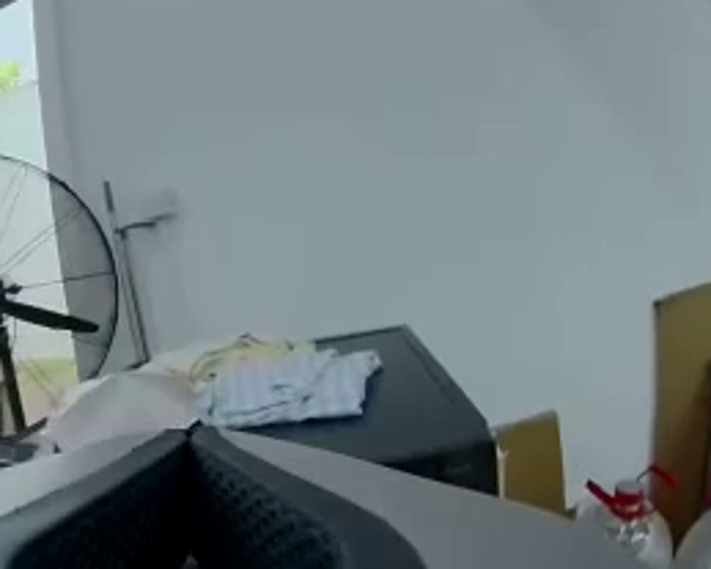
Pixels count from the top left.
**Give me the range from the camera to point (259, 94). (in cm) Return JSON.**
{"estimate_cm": 103.4}

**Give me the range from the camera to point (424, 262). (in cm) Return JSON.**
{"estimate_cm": 113.1}

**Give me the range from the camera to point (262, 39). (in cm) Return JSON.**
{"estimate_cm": 101.2}

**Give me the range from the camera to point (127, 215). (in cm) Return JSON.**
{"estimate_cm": 103.9}

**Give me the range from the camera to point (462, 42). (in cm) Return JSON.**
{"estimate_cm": 106.8}

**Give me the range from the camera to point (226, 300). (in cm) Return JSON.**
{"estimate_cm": 109.9}

